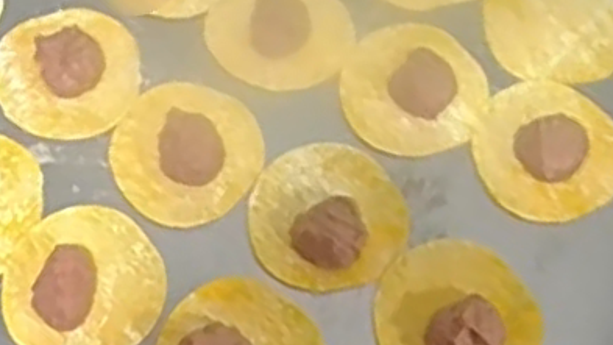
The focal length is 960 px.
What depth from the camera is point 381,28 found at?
1.822 feet

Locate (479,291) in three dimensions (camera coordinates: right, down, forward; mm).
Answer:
(87, 60, 506)

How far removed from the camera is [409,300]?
0.504 m

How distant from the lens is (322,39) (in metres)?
0.549

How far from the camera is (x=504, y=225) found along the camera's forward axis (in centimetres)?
52.5

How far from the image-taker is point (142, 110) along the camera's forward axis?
1.729ft

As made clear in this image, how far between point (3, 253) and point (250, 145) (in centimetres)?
14.3

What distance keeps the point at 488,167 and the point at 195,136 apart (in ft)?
0.521

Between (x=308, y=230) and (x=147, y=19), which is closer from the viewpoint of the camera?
(x=308, y=230)

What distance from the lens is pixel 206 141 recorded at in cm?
51.6

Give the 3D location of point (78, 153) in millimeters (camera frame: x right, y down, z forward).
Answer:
(-124, -10, 517)

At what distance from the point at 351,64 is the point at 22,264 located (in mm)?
211

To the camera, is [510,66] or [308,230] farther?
[510,66]

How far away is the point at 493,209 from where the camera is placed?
1.732ft

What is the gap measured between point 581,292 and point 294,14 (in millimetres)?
214

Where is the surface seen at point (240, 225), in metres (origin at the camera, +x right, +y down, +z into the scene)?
(-0.035, 0.028, 0.510)

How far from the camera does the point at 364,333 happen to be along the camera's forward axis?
49.4 cm

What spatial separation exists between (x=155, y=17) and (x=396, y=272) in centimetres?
19.9

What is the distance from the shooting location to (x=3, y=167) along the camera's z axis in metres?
0.507
